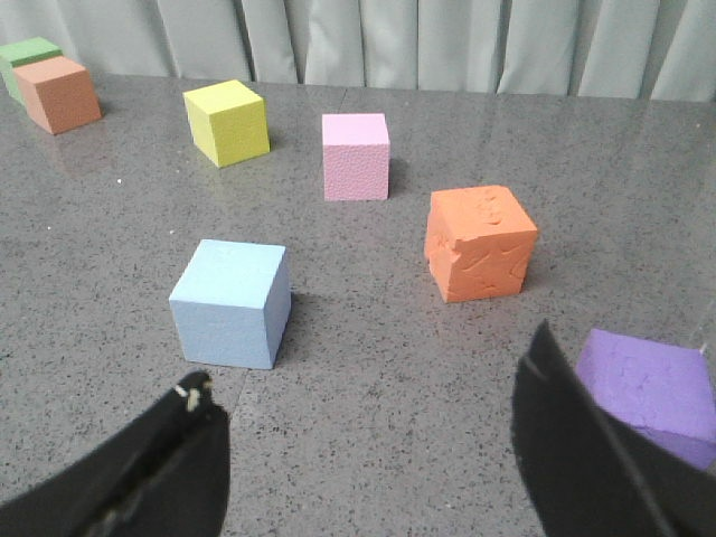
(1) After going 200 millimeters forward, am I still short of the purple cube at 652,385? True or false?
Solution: False
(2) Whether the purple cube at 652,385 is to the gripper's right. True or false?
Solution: True
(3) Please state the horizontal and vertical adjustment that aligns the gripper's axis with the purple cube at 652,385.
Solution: Right: 149 millimeters / down: 91 millimeters
